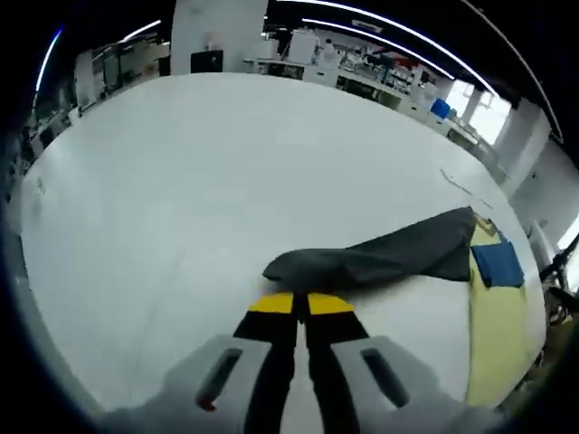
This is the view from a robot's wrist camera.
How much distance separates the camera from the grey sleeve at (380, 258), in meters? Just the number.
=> 0.179
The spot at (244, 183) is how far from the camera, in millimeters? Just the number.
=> 238
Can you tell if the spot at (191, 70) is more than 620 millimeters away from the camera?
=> Yes
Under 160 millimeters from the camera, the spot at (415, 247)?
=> No
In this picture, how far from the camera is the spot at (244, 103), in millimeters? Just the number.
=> 448
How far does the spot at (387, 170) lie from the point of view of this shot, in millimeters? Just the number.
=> 337
